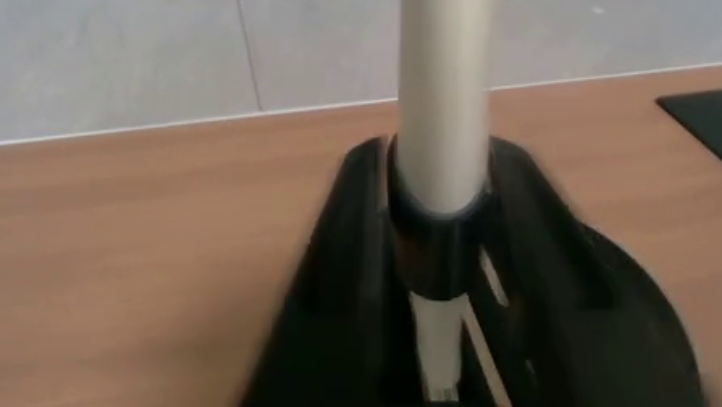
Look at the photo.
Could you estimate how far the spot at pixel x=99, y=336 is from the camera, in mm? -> Around 405 mm.
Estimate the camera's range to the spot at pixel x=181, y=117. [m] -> Around 0.693 m.
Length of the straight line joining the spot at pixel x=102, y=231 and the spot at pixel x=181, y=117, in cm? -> Around 24.2 cm.
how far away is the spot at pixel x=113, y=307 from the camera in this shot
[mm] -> Around 426 mm.
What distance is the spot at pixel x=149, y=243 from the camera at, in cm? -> Around 48.2 cm.
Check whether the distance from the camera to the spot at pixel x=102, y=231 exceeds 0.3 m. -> Yes.
